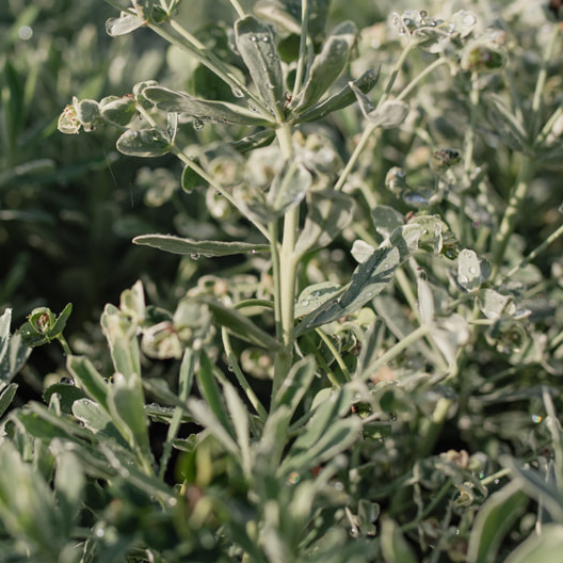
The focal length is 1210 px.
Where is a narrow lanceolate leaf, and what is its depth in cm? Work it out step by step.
Position in the image: (202, 108)
Edges: (140, 93), (271, 123)
Apparent size = √((271 - 140)² + (123 - 93)²) = 134 px
Physical size ≈ 3.4 cm
Distance from the camera = focal length · physical size / apparent size = 1210 · 3.4 / 134 = 30.7 cm
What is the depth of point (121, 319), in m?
0.278
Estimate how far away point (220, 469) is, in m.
0.271
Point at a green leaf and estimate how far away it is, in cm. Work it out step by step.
Position in the image: (198, 245)
Edges: (132, 241), (266, 248)
Apparent size = √((266 - 132)² + (248 - 241)²) = 134 px
Physical size ≈ 3.3 cm
Distance from the camera = focal length · physical size / apparent size = 1210 · 3.3 / 134 = 29.8 cm
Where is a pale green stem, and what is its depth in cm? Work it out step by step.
Position in the image: (286, 266)
Edges: (280, 381), (289, 127)
Apparent size = √((289 - 280)² + (381 - 127)²) = 254 px
Physical size ≈ 6.1 cm
Distance from the camera = focal length · physical size / apparent size = 1210 · 6.1 / 254 = 29.1 cm
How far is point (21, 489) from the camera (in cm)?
24.4
